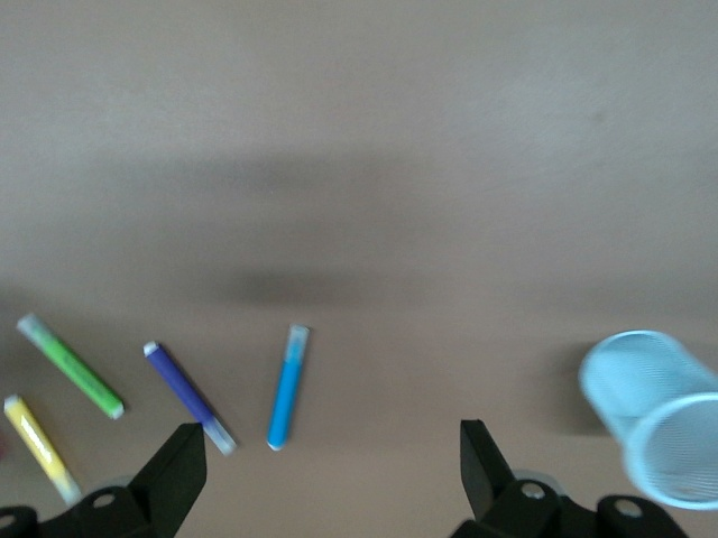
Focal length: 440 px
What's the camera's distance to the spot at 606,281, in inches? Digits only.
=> 13.7
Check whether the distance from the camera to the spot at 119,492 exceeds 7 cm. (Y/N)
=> Y
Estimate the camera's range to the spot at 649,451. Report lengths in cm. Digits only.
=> 33.5
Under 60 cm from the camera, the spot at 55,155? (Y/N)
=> Y
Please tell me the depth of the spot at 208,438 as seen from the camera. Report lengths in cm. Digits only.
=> 44.8
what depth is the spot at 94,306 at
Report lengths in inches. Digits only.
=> 16.6
